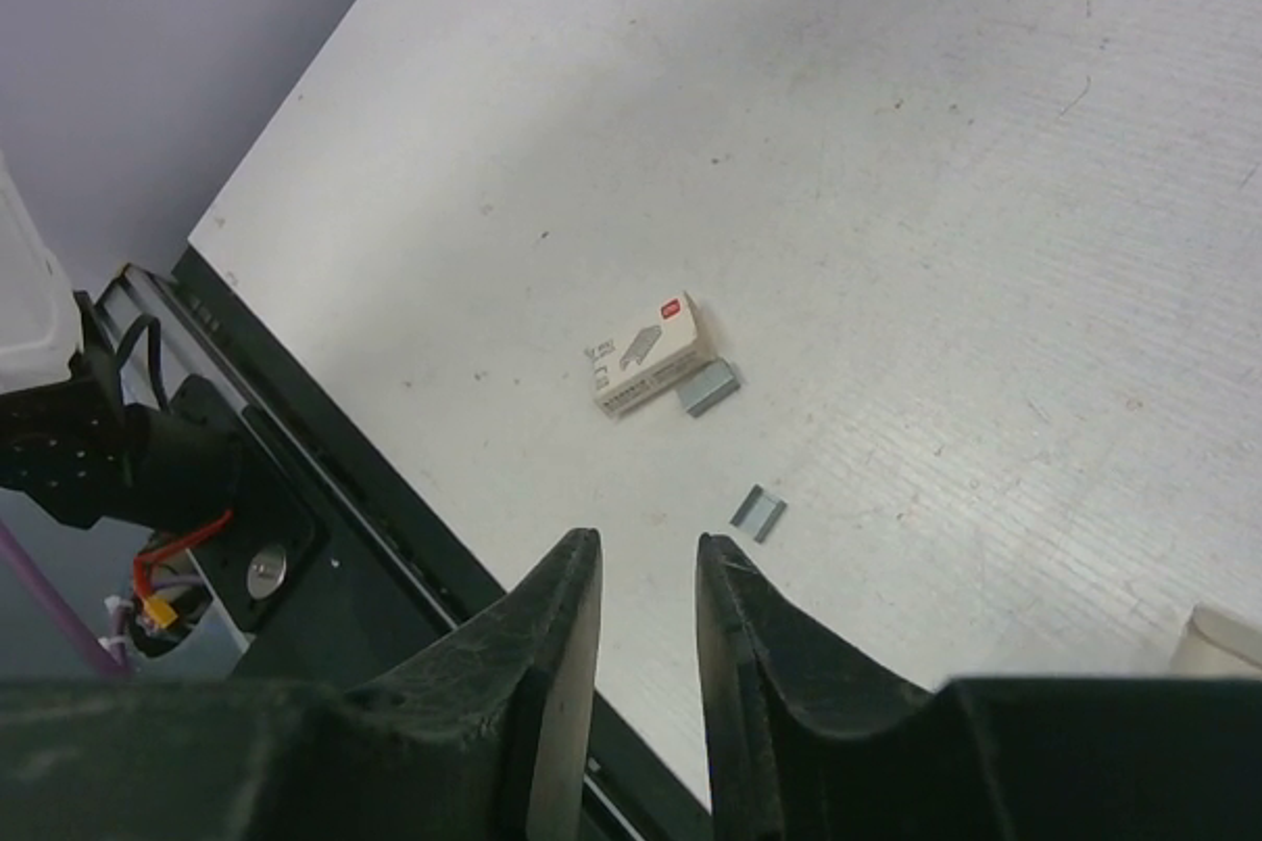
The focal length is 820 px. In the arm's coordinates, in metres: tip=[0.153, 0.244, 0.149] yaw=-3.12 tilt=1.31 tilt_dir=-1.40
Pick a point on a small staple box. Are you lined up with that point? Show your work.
Small staple box: pixel (660, 345)
Spot straight below the gripper: (884, 660)
Error right in the image ≈ -0.073 m
Error up in the image ≈ 0.131 m
Image right, in the arm's axes = (cos(yaw), sin(yaw)) = (cos(-3.12), sin(-3.12)) = (-1.000, -0.022)
Image up, in the arm's axes = (-sin(yaw), cos(yaw)) = (0.022, -1.000)
Move = error right · image right + error up · image up = -0.073 · (-1.000, -0.022) + 0.131 · (0.022, -1.000) = (0.076, -0.129) m
Target = tip + move = (0.153, 0.244) + (0.076, -0.129) = (0.229, 0.115) m
Length of the move = √(0.076² + (-0.129)²) = 0.150 m
Lined up (within 0.02 m)? 0.150 ≥ 0.02, so no
